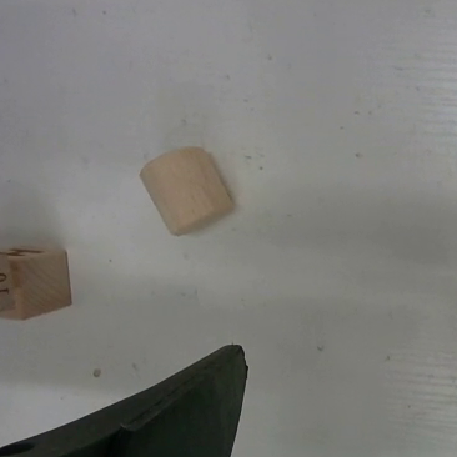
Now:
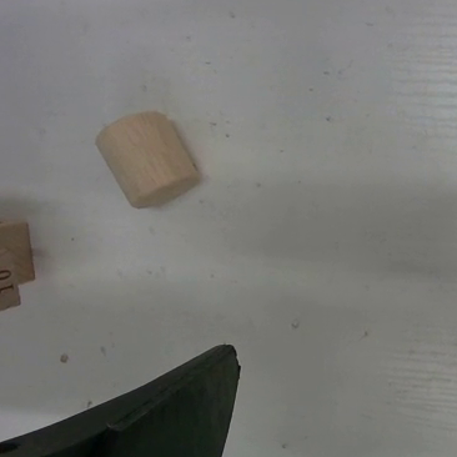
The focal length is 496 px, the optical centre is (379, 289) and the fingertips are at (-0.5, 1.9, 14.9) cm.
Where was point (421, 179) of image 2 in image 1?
[444, 212]
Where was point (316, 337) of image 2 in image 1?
[337, 354]
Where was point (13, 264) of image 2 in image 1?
[54, 289]
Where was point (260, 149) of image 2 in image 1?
[292, 181]
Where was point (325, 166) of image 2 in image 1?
[353, 198]
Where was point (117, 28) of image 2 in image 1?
[162, 67]
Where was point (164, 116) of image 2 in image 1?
[203, 151]
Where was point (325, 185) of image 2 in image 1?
[352, 216]
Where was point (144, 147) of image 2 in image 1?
[185, 180]
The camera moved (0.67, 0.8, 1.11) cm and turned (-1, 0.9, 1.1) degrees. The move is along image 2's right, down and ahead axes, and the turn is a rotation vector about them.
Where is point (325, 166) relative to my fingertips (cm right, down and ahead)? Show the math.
Match in image 1: (353, 198)
Lens distortion: small
Corrected for the turn = (353, 198) rotated by (1, -0.9, -1.1) degrees = (343, 190)
Shift in y = 190 - 166 = 24 px
Pixels from centre = 190 - 289 = -99 px
Depth = (focal length * move down - pixels from centre * move ahead) / shift = (496 * 0.8 - (-99) * 1.11) / 24 = (396.8 - (-109.89)) / 24 = 506.69 / 24 = 21.1 cm
Right of the camera = (x - centre x) * depth / focal length = (325 - 379) * 21.1 / 496 = -2.3 cm
Down from the camera = (y - centre y) * depth / focal length = (166 - 289) * 21.1 / 496 = -5.2 cm
From the fingertips = (right, down, depth) - fingertips = (-2.3, -5.2, 21.1) - (-0.5, 1.9, 14.9) = (-1.8, -7.1, 6.2) cm
Would the fingertips close on that exact spot? no
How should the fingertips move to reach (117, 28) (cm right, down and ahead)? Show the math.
Match in image 1: (162, 67)
Lens distortion: small
Corrected for the turn = (162, 67) rotated by (1, -0.9, -1.1) degrees = (146, 59)
Shift in y = 59 - 28 = 31 px
Pixels from centre = 59 - 289 = -230 px
Depth = (focal length * move down - pixels from centre * move ahead) / shift = (496 * 0.8 - (-230) * 1.11) / 31 = (396.8 - (-255.3)) / 31 = 652.1 / 31 = 21.0 cm
Right of the camera: about -11.3 cm
Down from the camera: about -11.3 cm
From the fingertips = (right, down, depth) - fingertips = (-11.3, -11.3, 21.0) - (-0.5, 1.9, 14.9) = (-10.8, -13.2, 6.1) cm
Would the fingertips close on that exact spot? no
